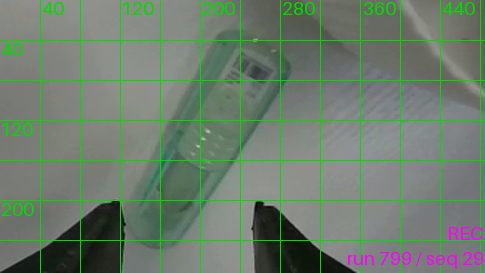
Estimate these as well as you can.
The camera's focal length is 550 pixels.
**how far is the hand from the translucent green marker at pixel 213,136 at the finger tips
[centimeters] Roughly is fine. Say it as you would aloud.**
Five centimetres

